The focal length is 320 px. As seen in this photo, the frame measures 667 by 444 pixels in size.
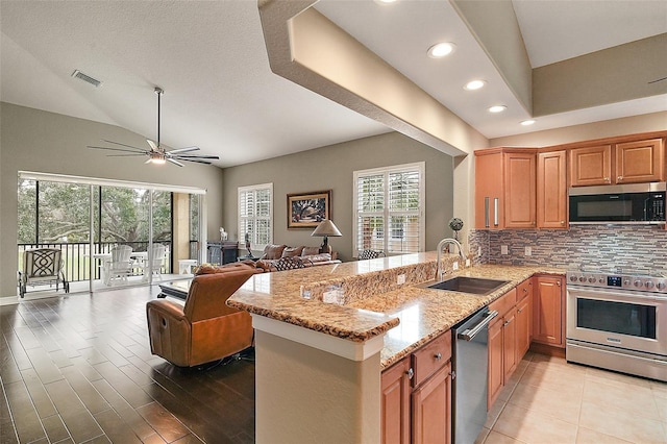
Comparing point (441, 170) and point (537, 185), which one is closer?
point (537, 185)

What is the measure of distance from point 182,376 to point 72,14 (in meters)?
4.24

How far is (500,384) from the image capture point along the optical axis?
2.43 meters

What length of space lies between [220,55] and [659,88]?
4.65 metres

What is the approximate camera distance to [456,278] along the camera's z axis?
3.07m

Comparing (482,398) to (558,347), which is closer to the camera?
(482,398)

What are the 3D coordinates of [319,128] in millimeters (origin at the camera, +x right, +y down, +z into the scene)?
(-254, -1686, 5777)

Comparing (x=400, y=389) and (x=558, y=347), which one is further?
(x=558, y=347)

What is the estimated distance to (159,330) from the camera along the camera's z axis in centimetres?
308

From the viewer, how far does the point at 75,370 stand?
3.06 m

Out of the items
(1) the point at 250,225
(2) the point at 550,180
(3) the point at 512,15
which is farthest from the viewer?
(1) the point at 250,225

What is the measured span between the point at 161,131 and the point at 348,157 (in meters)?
4.35

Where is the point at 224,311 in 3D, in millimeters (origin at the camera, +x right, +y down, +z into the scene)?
(-1035, 847, 3039)

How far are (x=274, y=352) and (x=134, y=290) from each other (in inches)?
275

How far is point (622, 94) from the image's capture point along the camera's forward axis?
10.0 feet

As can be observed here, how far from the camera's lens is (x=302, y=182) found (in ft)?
22.9

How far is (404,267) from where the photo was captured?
2.58m

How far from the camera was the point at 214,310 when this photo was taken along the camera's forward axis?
2959mm

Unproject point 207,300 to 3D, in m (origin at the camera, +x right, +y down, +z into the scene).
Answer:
(-1.13, 0.71, 2.88)

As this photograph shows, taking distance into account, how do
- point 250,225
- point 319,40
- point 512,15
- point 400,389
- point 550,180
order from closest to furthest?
point 400,389 < point 319,40 < point 512,15 < point 550,180 < point 250,225

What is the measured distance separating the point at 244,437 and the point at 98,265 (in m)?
6.98

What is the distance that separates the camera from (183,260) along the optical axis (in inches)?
333

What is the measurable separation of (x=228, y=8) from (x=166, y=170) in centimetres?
556
